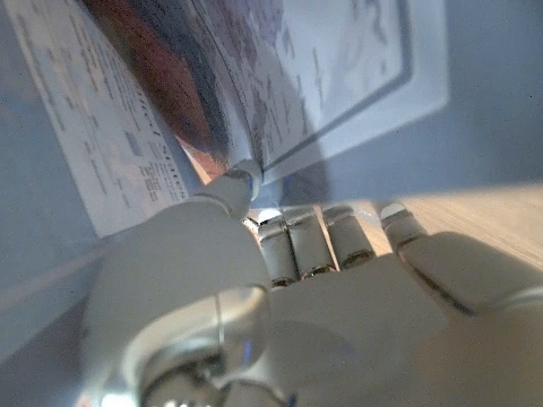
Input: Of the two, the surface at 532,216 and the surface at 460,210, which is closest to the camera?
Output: The nearer one is the surface at 532,216.
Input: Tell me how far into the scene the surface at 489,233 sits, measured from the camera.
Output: The surface at 489,233 sits about 163 millimeters away.
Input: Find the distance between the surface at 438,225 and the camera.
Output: It's about 188 millimeters away.
